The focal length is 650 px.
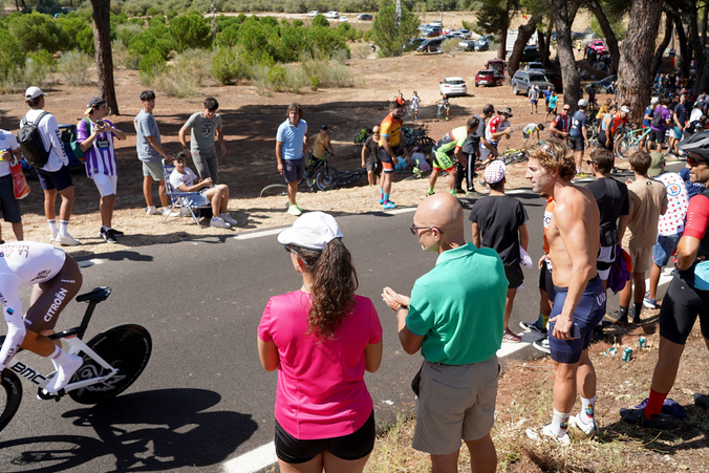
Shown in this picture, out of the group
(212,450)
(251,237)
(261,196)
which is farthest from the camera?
(261,196)

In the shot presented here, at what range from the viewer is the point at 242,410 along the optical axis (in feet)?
16.4

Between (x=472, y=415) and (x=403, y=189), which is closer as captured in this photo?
(x=472, y=415)

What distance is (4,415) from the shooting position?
174 inches

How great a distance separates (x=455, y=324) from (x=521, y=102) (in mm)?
32030

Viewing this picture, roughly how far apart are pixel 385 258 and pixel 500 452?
451 cm

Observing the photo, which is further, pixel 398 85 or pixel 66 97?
pixel 398 85

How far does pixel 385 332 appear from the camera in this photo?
6519mm

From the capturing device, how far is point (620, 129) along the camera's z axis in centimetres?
1748

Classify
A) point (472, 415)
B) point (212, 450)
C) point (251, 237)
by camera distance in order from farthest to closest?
point (251, 237), point (212, 450), point (472, 415)

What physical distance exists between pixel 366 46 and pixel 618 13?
68.0 feet

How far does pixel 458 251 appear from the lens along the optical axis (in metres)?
3.04

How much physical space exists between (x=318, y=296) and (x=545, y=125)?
2221cm

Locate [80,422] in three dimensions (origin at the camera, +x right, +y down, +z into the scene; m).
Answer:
(-2.01, 1.36, 4.72)

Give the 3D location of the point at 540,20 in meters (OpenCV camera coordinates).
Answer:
(11.78, -13.70, 41.39)

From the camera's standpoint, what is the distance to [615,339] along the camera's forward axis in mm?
6248

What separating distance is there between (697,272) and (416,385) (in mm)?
2024

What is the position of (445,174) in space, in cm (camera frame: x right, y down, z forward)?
(185, -126, 1330)

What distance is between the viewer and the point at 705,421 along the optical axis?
174 inches

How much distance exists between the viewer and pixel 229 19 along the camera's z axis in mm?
63167

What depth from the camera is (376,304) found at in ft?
23.0

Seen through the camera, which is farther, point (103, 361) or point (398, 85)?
point (398, 85)

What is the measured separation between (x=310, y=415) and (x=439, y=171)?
885 cm
